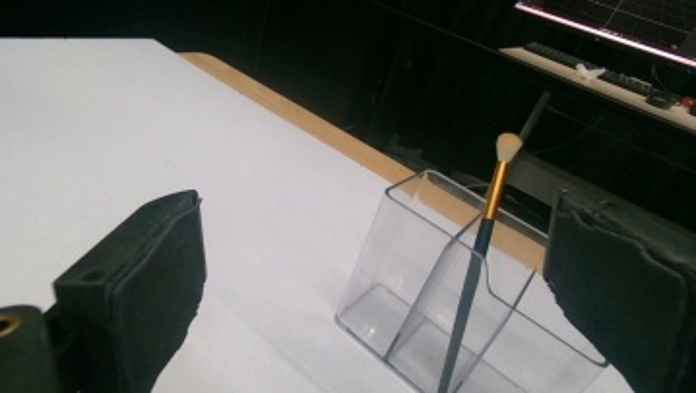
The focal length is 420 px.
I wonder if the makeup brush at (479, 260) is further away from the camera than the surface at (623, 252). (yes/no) Yes.
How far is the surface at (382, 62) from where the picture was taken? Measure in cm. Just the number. 163.9
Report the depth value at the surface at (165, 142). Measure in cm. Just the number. 39.8
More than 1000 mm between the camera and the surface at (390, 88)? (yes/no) Yes.
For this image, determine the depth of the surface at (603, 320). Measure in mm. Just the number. 80
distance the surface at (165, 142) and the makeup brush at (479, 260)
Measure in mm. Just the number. 318
